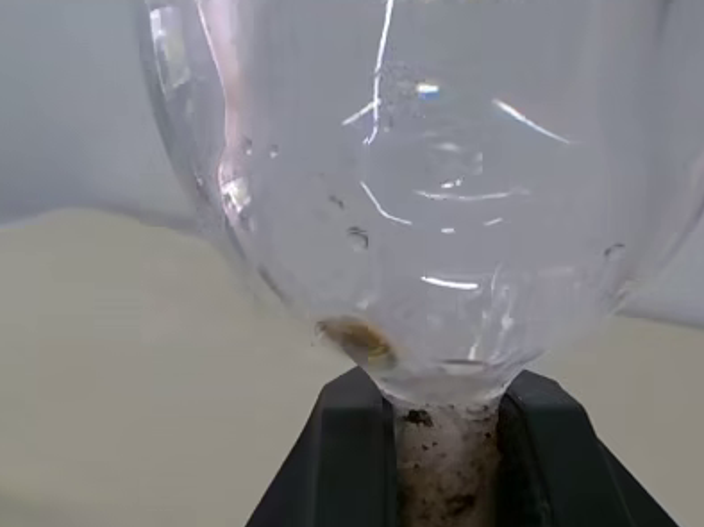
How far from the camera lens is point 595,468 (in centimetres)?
6.9

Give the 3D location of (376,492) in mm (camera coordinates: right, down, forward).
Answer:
(2, 21, 64)

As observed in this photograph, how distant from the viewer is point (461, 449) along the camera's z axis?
7.5 cm

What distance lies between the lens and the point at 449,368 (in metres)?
0.071

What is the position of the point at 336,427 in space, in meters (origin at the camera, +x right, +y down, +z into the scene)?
(-0.001, 0.017, 0.072)

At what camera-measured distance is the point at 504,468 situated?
7.6cm

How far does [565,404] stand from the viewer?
77 millimetres

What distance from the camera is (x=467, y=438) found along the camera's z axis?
0.075 m

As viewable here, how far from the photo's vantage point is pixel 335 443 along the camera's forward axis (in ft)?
0.230

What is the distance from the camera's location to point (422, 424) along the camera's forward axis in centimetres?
7.4

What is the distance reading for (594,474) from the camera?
6.8cm

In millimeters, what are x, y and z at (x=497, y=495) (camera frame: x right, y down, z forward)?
(16, 26, 77)
